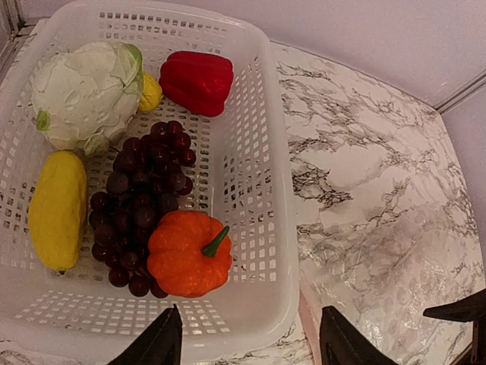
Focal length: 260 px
Question: By how much should the gripper move forward to bring its tips level with the red pepper, in mm? Leave out the unit.
Answer: 232

Question: Which of the orange pumpkin-like fruit or the white slotted basket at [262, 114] is nearest the gripper's fingertips?
Answer: orange pumpkin-like fruit

Question: is the pale whitish-green cauliflower left of the jaws
Answer: Yes.

Question: how much do i slide the jaws over and up or down so they're lined up on the red pepper
Give it in mm.
Answer: 58 to the left, 82 up

Question: camera view, up or down, to get the fingers pointed at the pale whitish-green cauliflower
Answer: up

